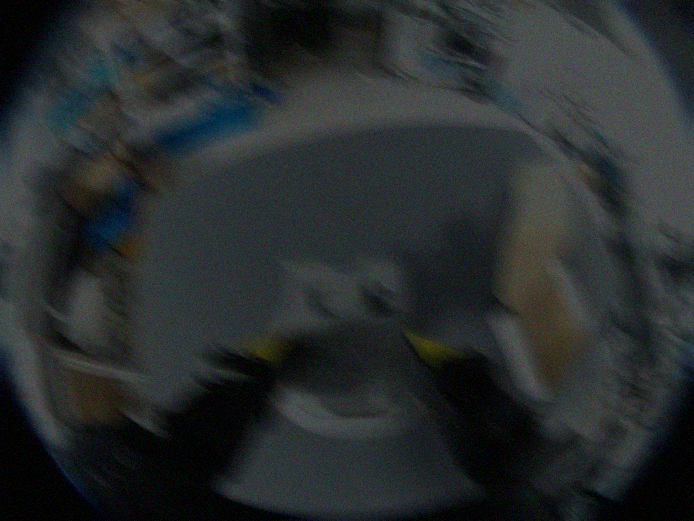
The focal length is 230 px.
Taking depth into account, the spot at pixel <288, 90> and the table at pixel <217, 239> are 260.4 centimeters apart.
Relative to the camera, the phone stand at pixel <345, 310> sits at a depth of 9.4 centimeters.
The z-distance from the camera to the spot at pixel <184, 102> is 123.7 centimeters.
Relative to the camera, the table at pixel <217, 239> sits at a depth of 29.6 centimeters.
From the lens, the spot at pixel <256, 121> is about 170.8 centimeters away.
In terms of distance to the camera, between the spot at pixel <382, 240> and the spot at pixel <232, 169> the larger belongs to the spot at pixel <232, 169>.
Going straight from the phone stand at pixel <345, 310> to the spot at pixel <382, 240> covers 22.5 centimeters.
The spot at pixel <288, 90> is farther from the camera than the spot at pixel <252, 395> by 199.7 centimeters.
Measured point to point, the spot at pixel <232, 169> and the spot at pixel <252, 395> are 40.7 centimeters apart.
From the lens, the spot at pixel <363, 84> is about 221.8 centimeters away.
